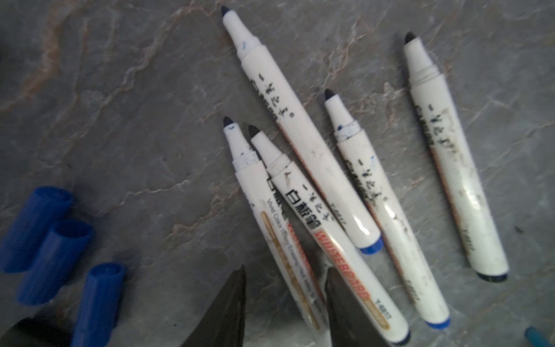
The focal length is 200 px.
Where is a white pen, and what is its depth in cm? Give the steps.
Position in the image: (436, 110)
Endpoints: (409, 32), (495, 282)
Size in pixels = sqrt((495 - 409)^2 + (282 - 32)^2) = 264 px
Physical size: about 12.4 cm
Distance from the camera = focal length * physical size / size in pixels = 200 * 12.4 / 264 = 9.4 cm
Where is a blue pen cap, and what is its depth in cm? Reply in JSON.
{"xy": [105, 278], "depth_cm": 8.6}
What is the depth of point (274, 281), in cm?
10.3
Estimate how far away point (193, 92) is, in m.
0.094
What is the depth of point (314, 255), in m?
0.105
